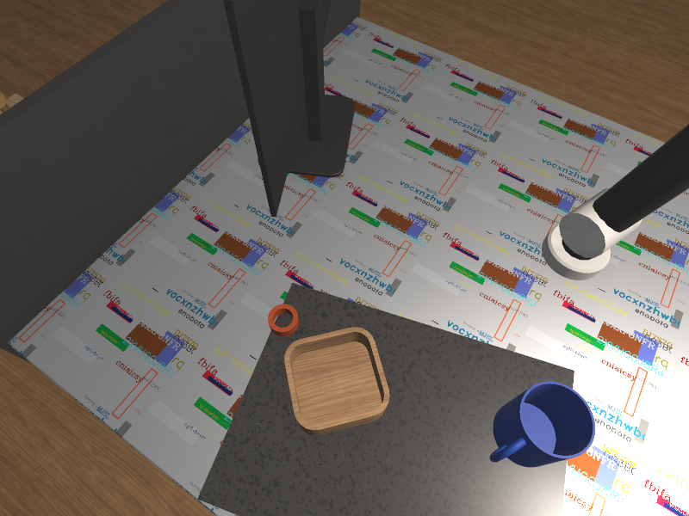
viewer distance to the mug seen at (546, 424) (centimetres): 65.5
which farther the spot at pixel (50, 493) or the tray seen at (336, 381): spot at pixel (50, 493)
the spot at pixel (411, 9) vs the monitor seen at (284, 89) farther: spot at pixel (411, 9)
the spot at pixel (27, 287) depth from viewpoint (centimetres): 68.9
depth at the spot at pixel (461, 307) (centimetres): 74.9
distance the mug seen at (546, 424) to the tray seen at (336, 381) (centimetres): 30.8
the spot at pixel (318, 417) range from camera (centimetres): 65.7
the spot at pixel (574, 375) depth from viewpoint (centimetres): 69.5
